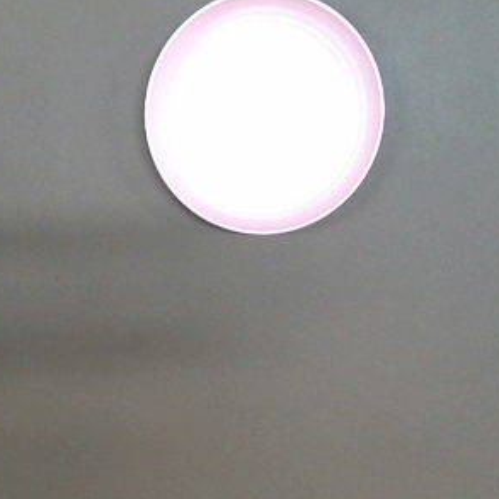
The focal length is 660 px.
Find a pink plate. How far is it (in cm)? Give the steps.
Position in the image: (264, 111)
Opposite edges: (143, 111), (384, 111)
Size in the image = 384 - 143 = 241 px
Real size ≈ 19.7 cm
Distance = focal length * real size / size in the image = 660 * 19.7 / 241 = 54.0 cm
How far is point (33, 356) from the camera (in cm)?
62.4
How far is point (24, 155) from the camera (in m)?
0.583
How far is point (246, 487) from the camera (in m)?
0.641
